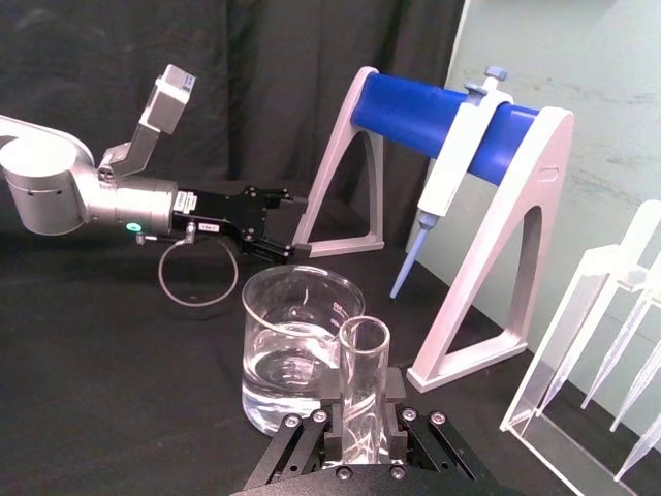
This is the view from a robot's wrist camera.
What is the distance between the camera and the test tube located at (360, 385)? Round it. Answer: 13 centimetres
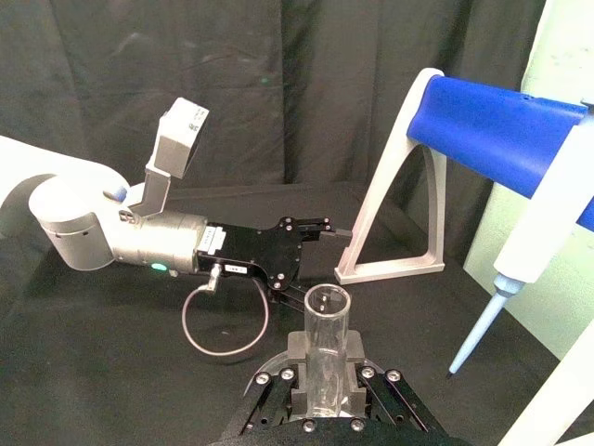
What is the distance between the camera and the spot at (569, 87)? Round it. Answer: 65 centimetres
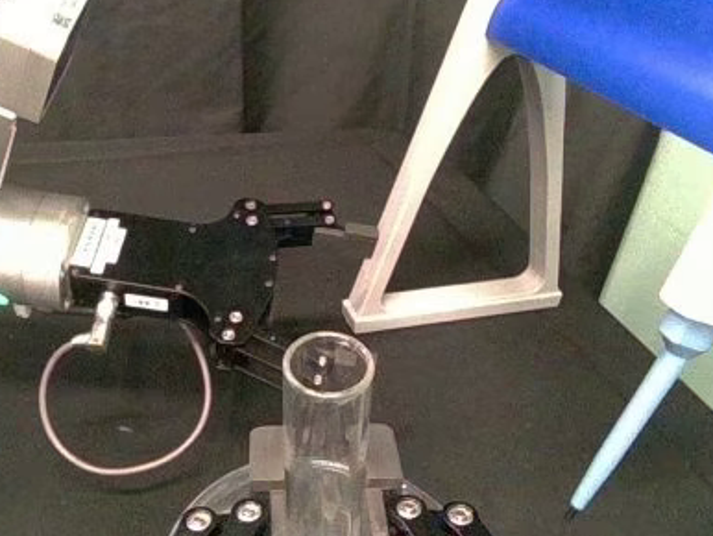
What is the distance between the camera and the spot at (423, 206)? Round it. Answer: 68 centimetres
